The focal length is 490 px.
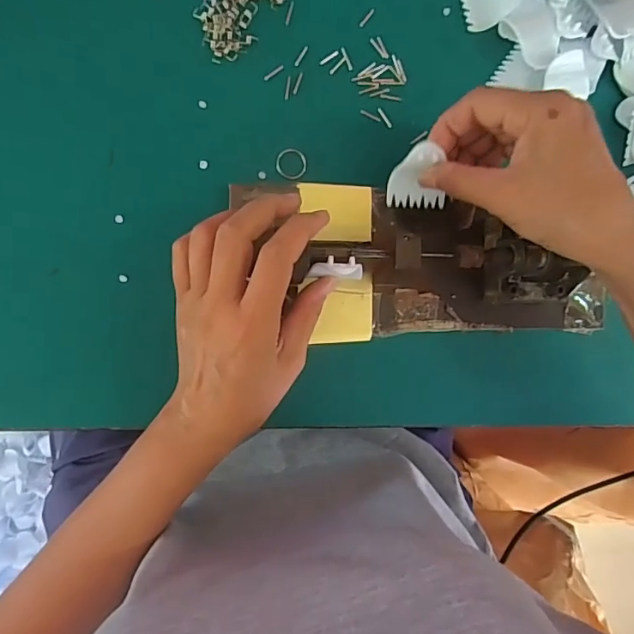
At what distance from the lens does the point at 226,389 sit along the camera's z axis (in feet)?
0.931

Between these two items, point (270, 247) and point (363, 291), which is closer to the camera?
point (270, 247)

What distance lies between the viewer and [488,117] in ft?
0.939

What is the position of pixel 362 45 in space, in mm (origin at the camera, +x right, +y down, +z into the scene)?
(32, -193, 352)

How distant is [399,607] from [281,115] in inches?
11.87

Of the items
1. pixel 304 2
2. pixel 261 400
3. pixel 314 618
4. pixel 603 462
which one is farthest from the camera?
pixel 603 462

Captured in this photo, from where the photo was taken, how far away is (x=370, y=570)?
0.233 m

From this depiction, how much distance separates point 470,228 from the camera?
36.0 cm

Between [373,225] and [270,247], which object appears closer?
[270,247]

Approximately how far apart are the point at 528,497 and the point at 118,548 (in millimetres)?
760

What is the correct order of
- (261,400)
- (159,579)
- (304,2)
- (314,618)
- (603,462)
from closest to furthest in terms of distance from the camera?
1. (314,618)
2. (159,579)
3. (261,400)
4. (304,2)
5. (603,462)

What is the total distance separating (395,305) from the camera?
35.3 centimetres

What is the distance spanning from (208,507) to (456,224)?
27.1 cm

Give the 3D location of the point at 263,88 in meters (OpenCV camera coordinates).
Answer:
(-0.037, -0.157, 0.341)

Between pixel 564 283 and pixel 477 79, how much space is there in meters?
0.163

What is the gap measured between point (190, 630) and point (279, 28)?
0.358m

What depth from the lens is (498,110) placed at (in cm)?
28.1

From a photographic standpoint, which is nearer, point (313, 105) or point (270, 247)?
point (270, 247)

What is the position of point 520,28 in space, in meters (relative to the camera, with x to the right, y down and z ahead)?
(0.146, -0.207, 0.357)

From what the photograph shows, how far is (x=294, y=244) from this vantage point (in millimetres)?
269

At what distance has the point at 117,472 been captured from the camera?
0.305 m

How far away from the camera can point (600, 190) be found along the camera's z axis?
263 mm

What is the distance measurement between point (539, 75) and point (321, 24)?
0.529ft
